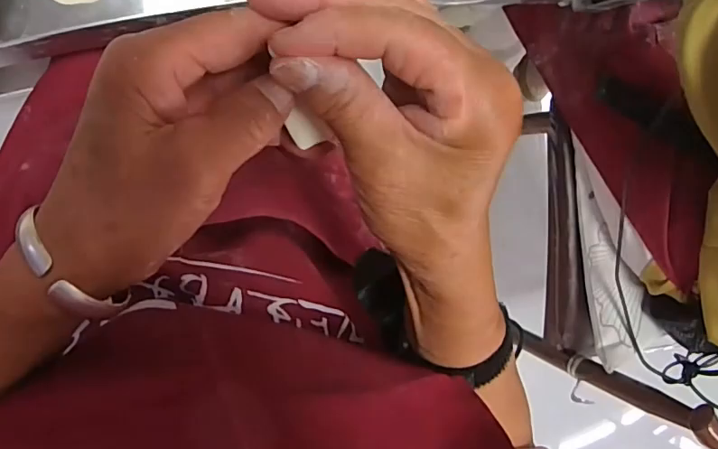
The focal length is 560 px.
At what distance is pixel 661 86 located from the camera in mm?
509

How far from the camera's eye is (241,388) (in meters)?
0.212

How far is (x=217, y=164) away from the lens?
0.179 m

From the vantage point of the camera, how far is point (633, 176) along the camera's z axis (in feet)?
1.822

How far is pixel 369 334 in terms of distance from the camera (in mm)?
335

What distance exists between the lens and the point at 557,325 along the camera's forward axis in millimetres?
726

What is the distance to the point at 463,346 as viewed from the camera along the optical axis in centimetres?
26.4
